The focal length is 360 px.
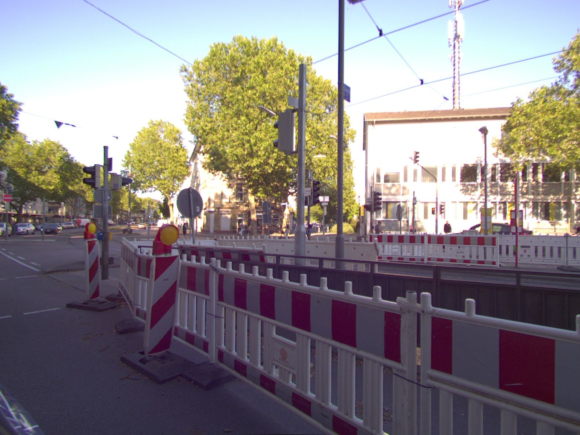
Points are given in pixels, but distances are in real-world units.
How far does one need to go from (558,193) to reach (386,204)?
1601 cm

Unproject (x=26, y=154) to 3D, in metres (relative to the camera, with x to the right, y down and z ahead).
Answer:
(-45.85, -10.69, 62.65)

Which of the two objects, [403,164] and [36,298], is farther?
[403,164]

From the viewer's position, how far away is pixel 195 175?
7511 cm

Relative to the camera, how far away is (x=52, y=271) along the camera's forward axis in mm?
10297

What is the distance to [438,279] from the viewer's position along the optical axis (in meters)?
9.96

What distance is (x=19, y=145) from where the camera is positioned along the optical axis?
66085 mm

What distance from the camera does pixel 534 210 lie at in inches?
1414

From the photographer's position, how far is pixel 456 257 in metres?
13.1

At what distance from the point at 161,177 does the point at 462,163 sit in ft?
148

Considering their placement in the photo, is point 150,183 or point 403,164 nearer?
point 403,164

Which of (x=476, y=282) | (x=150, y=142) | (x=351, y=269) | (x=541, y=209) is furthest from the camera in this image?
(x=150, y=142)

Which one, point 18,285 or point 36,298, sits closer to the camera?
point 36,298

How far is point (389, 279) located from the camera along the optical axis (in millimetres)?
9776

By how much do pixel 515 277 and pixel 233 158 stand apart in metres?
27.7

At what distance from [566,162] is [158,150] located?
172ft

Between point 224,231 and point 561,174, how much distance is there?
40.9 m

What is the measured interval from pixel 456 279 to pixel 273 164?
2544cm

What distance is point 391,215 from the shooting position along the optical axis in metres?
38.3

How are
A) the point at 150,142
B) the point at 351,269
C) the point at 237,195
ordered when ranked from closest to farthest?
the point at 351,269, the point at 237,195, the point at 150,142

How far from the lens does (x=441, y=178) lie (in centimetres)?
3708

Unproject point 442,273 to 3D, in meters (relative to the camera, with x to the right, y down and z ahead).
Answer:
(4.73, 1.70, 11.28)

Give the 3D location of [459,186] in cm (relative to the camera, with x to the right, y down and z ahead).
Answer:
(1720, -309, 3671)
